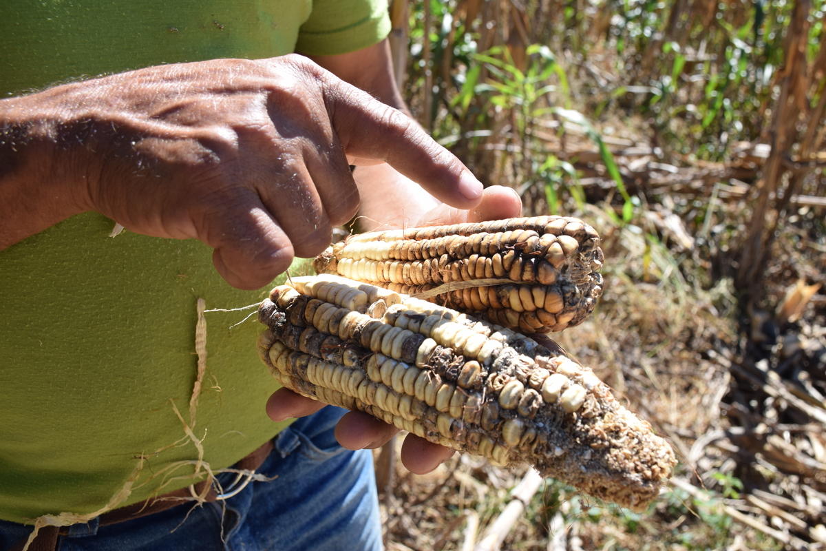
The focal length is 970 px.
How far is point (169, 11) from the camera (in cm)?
40.2
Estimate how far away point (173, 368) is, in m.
0.432
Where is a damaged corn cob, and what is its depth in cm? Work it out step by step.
Pixel: (460, 384)
Endpoints: (261, 305), (672, 467)
Apparent span = sqrt((672 - 261)^2 + (467 - 305)^2) = 442 px
True span: about 18.0 cm
Depth = focal length * true span / apparent span = 970 * 18.0 / 442 = 39.5 cm
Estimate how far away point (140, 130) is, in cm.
32.7
